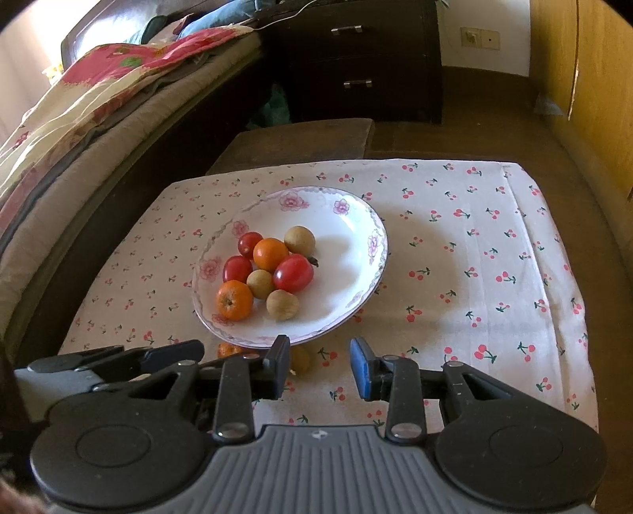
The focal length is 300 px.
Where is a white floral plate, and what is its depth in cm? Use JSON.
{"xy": [348, 222], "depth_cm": 28.9}
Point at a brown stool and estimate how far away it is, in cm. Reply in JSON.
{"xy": [301, 142], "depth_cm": 45.7}
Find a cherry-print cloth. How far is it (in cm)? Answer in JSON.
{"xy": [475, 257], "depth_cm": 24.8}
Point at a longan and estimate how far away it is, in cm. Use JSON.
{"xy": [300, 359], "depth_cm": 21.4}
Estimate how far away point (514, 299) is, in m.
0.212
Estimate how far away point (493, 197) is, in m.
0.285
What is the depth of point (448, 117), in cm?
88.7
